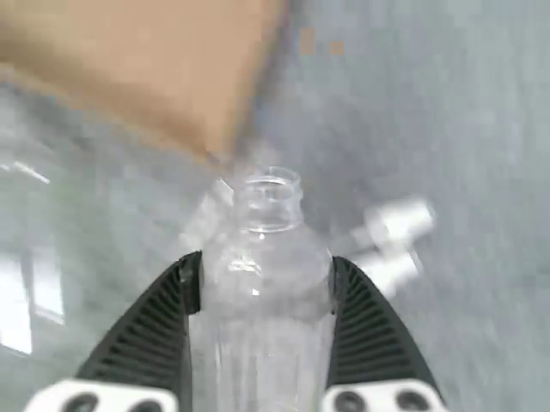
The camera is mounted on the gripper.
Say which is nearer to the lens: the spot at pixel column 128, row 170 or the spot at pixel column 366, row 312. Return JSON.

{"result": "spot at pixel column 366, row 312"}

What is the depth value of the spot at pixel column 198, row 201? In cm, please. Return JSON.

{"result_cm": 22.7}

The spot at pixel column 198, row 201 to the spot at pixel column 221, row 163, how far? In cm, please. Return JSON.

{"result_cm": 2.6}

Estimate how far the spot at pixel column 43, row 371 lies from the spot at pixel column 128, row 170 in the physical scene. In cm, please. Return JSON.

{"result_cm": 11.8}

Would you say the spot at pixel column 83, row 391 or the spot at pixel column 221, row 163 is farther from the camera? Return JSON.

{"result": "spot at pixel column 221, row 163"}

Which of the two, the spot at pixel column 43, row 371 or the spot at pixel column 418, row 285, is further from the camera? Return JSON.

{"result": "spot at pixel column 418, row 285"}

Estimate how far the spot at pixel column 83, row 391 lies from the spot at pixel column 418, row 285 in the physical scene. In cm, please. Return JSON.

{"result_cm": 23.8}

